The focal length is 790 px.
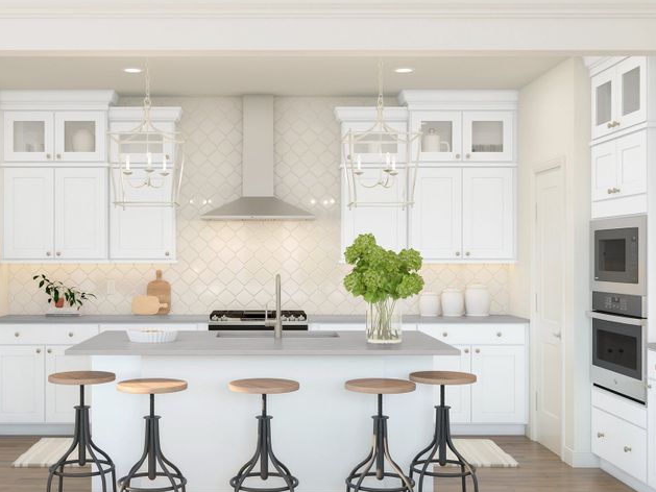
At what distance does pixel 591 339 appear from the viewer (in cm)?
544

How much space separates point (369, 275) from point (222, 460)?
1.34m

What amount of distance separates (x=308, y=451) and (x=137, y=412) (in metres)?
1.00

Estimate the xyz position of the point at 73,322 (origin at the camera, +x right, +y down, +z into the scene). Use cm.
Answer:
(-204, 62, 615)

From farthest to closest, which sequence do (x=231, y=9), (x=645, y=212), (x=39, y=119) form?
1. (x=39, y=119)
2. (x=645, y=212)
3. (x=231, y=9)

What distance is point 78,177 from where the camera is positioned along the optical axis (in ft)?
21.1

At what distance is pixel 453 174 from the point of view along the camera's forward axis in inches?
263

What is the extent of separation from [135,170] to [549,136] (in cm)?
332

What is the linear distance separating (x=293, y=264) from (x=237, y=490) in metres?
3.12

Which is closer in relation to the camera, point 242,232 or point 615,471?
point 615,471

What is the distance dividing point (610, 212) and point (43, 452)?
421cm

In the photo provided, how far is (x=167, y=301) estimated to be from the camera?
22.0 ft

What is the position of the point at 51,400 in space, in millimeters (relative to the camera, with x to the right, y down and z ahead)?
(-2204, 1237, 6092)

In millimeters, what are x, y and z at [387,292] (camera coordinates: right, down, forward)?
(339, 268, 4570)

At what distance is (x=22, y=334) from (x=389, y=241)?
10.2ft

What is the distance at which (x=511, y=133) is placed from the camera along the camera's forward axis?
6.73m

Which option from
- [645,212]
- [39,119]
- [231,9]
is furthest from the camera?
[39,119]

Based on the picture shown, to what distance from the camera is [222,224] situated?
690 cm

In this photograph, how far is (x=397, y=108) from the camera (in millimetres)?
6699

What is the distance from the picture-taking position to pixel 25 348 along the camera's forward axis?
6.08 metres

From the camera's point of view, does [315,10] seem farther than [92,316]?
No

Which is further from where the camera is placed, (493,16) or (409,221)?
(409,221)

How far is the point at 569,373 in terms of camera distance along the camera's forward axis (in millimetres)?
5589
